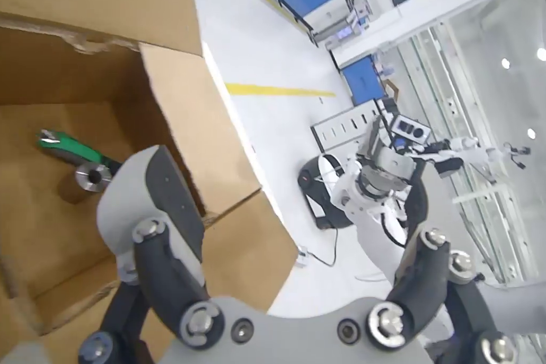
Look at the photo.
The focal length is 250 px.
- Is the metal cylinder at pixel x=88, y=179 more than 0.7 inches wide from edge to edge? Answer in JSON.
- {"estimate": true}
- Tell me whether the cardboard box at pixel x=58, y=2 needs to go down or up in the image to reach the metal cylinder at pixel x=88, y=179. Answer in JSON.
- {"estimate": "down"}
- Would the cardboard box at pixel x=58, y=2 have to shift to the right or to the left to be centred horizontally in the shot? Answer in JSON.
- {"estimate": "right"}
